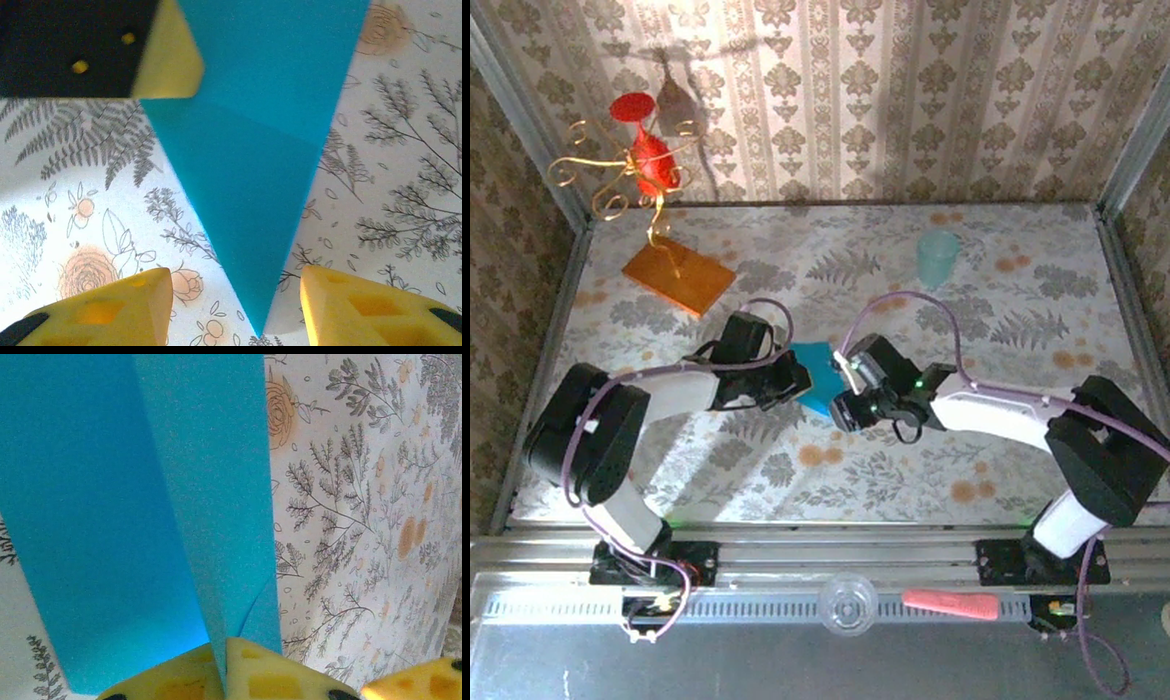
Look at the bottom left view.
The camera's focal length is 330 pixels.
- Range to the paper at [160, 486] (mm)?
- around 96 mm
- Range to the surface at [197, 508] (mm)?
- around 108 mm
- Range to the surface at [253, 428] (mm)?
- around 122 mm
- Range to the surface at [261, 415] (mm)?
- around 125 mm
